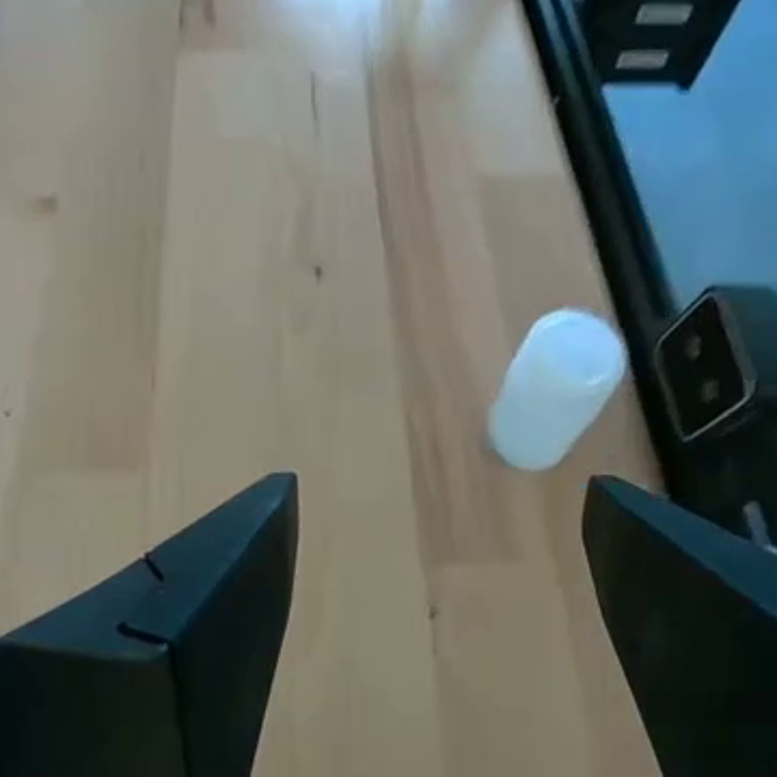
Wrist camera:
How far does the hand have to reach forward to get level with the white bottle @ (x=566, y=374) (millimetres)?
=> Roughly 107 millimetres
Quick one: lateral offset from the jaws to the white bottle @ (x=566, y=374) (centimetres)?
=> Right: 5 centimetres
